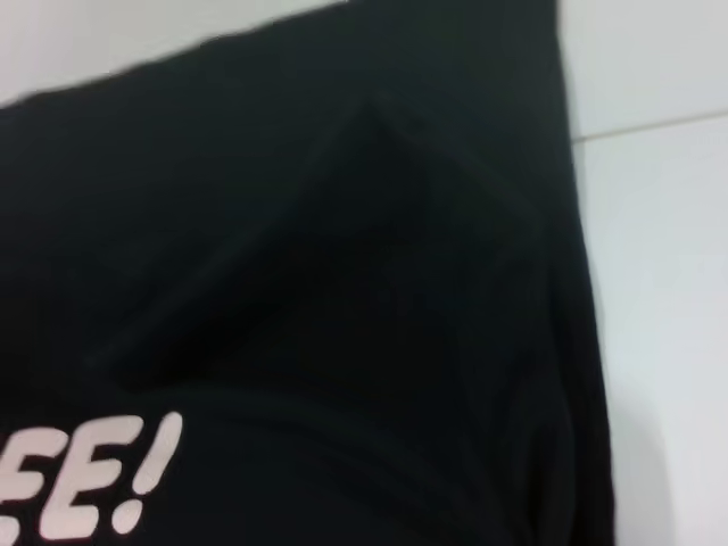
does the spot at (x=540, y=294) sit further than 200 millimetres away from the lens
Yes.

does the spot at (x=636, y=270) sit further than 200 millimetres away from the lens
Yes.

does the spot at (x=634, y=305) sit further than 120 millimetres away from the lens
Yes.

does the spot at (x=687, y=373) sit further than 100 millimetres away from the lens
Yes.

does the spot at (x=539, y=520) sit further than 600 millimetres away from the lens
No.

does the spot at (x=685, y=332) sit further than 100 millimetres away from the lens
Yes.

